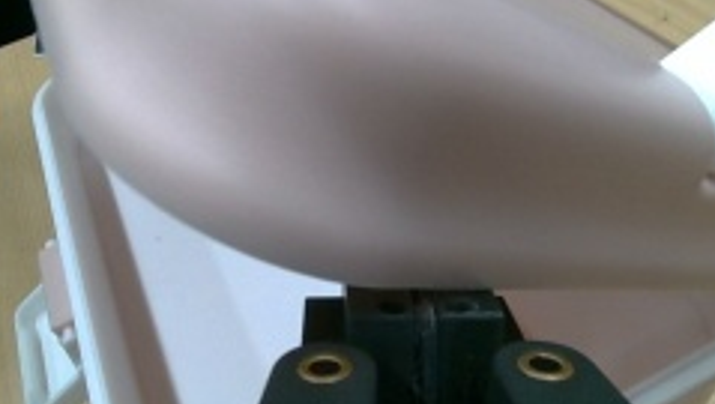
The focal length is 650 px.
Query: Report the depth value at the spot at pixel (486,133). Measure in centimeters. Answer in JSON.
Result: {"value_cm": 7.4}
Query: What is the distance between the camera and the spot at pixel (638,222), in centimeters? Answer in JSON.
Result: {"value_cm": 9.2}
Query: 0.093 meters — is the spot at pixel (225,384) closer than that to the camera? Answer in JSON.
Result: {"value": false}
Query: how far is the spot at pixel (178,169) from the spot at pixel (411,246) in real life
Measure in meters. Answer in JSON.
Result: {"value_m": 0.029}
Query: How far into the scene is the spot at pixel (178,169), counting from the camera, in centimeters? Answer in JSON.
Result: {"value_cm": 7.2}
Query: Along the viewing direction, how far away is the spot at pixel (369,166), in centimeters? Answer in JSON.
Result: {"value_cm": 7.2}
